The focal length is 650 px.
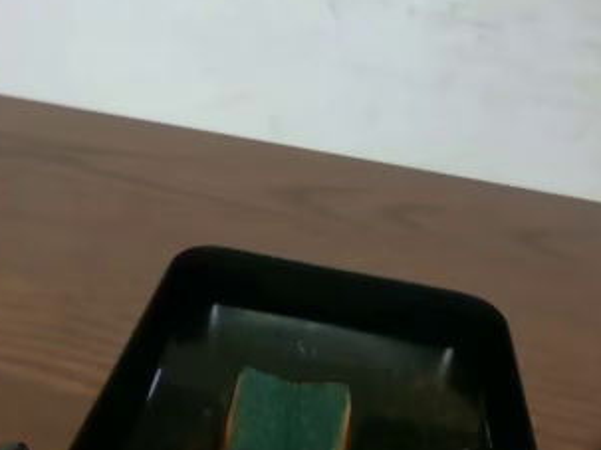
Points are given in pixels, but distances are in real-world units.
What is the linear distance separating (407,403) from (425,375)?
1.05 inches

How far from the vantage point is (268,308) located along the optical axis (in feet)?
1.229

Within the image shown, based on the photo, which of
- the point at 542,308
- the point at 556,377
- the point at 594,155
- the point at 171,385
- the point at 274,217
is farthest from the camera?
the point at 594,155

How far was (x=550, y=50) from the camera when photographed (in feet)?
1.805

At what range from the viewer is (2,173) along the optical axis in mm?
492

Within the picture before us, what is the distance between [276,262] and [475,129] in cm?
30.8

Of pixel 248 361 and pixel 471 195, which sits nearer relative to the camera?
pixel 248 361

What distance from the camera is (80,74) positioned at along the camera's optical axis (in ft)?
1.975

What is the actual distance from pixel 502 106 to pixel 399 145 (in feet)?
0.325

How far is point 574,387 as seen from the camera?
369mm

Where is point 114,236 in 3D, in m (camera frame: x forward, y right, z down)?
(0.438, -0.125, 0.008)

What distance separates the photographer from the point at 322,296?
36.6 cm

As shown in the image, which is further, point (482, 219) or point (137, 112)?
point (137, 112)

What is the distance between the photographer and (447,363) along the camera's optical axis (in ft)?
1.193

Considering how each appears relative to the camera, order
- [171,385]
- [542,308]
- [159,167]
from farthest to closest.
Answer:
[159,167]
[542,308]
[171,385]

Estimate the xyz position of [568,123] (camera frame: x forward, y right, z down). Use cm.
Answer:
(58.0, 24.4, -9.2)

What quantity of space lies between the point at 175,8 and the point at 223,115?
0.102 m

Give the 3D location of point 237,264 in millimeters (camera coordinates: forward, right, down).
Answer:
(363, -35, 23)

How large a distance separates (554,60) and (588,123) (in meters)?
0.070

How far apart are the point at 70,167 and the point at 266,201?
0.512 ft

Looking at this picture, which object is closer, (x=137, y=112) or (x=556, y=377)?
(x=556, y=377)

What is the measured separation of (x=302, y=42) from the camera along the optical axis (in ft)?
1.862

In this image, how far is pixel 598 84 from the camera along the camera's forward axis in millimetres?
559
